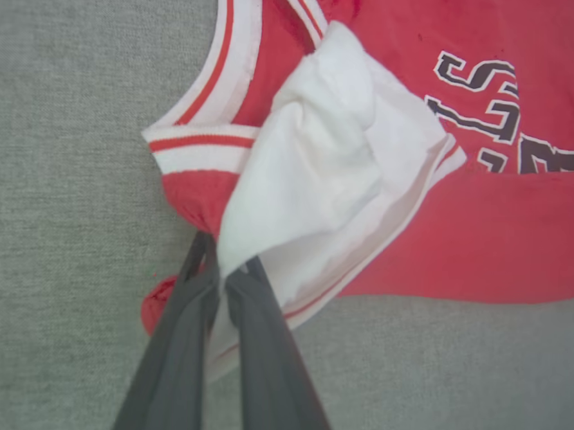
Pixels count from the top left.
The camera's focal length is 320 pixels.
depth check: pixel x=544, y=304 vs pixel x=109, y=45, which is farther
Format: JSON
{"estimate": "pixel x=544, y=304"}
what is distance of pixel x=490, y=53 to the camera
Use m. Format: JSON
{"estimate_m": 0.219}
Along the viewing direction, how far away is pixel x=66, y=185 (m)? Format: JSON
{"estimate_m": 0.115}
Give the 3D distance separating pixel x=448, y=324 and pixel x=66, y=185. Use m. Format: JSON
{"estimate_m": 0.204}
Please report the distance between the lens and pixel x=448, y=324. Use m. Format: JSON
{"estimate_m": 0.188}
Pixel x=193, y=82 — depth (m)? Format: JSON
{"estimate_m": 0.143}
